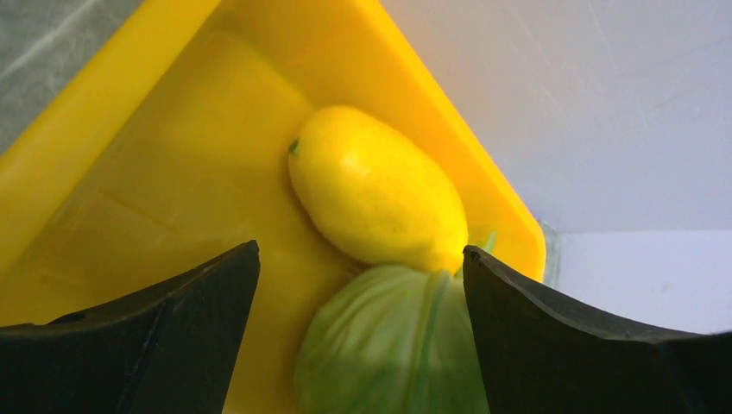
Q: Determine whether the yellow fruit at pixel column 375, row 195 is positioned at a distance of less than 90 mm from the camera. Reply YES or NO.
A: NO
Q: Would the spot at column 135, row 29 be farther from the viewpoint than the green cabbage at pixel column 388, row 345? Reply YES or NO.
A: NO
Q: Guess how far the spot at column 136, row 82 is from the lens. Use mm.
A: 91
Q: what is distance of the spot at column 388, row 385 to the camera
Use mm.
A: 139
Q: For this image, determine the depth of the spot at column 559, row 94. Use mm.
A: 194
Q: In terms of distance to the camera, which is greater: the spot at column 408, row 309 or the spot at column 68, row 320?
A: spot at column 408, row 309
